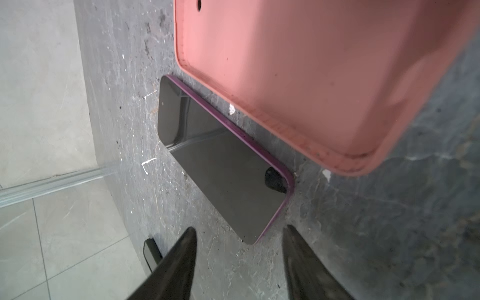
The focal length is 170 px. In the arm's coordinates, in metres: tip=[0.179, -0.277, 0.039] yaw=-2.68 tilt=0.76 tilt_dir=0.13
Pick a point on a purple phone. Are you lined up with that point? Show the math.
Purple phone: at (244, 180)
Where the gripper would land if lowered straight down: (265, 214)
Gap right in the picture ≈ -0.019 m
Gap up in the picture ≈ 0.017 m
Picture right, in the arm's axes = (cos(yaw), sin(yaw)) = (cos(-2.68), sin(-2.68)) = (-0.895, -0.445)
Picture up, in the arm's axes = (-sin(yaw), cos(yaw)) = (0.445, -0.895)
Move = gap right × picture right + gap up × picture up = -0.019 × (-0.895, -0.445) + 0.017 × (0.445, -0.895) = (0.025, -0.007) m
New position = tip + move = (0.179, -0.277) + (0.025, -0.007) = (0.204, -0.284) m
Length of the move = √(0.025² + (-0.007)²) = 0.026 m
Lined up (within 0.02 m)? 0.026 ≥ 0.02, so no
